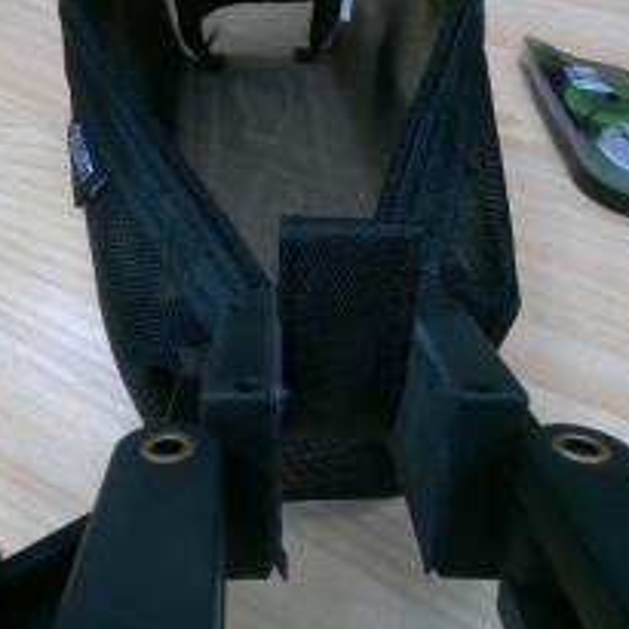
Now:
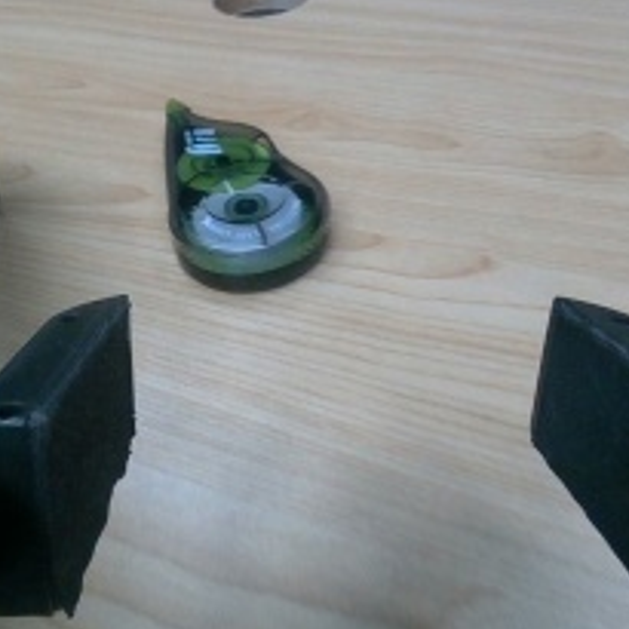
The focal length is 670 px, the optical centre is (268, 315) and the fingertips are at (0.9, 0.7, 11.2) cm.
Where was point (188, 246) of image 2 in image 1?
[606, 171]
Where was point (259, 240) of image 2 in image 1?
out of view
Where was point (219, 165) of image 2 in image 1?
[609, 103]
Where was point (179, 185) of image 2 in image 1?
[572, 115]
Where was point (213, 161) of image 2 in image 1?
[602, 97]
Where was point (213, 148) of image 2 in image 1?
[600, 86]
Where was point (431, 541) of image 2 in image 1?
out of view
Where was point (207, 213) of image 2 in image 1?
out of view
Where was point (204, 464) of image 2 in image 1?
out of view
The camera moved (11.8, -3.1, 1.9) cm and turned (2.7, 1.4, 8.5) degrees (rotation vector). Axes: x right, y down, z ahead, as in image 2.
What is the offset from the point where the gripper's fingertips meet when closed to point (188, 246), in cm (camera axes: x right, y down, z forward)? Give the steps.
Same point in image 1: (606, 171)
Lens distortion: small
Corrected for the turn = (606, 171) rotated by (-2.7, -1.4, -8.5) degrees = (560, 159)
Shift in x = 560 - 188 = 372 px
Pixels from centre = 560 - 268 = 292 px
Depth = (focal length * move right - pixels from centre * move ahead) / shift = (670 * 11.8 - 292 * 1.9) / 372 = (7906 - 554.8) / 372 = 7351.2 / 372 = 19.8 cm
Right of the camera = (x - centre x) * depth / focal length = (188 - 268) * 19.8 / 670 = -2.4 cm
Down from the camera = (y - centre y) * depth / focal length = (246 - 315) * 19.8 / 670 = -2.0 cm
From the fingertips = (right, down, depth) - fingertips = (-2.4, -2.0, 19.8) - (0.9, 0.7, 11.2) = (-3.3, -2.7, 8.6) cm
Would the fingertips close on that exact spot? no
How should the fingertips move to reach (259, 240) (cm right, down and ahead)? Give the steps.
Same point in image 1: out of view, so can't triangulate
Depth by eye ≈ 19.2 cm
Right of the camera = (x - centre x) * depth / focal length = (259 - 268) * 19.2 / 670 = -0.3 cm
Down from the camera = (y - centre y) * depth / focal length = (240 - 315) * 19.2 / 670 = -2.1 cm
From the fingertips = (right, down, depth) - fingertips = (-0.3, -2.1, 19.2) - (0.9, 0.7, 11.2) = (-1.2, -2.8, 8.0) cm
Would the fingertips close on that exact spot? no
